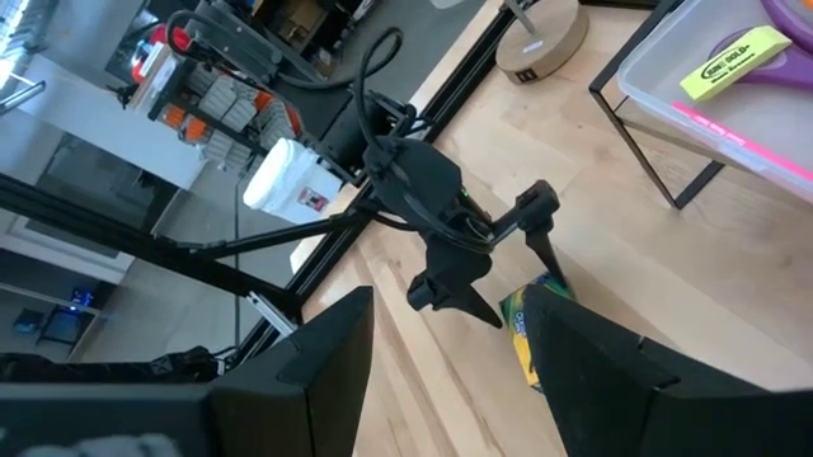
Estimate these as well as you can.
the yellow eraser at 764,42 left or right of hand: right
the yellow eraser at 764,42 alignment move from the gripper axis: right 0.187 meters, up 0.075 meters
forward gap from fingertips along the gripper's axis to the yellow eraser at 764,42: 0.154 meters
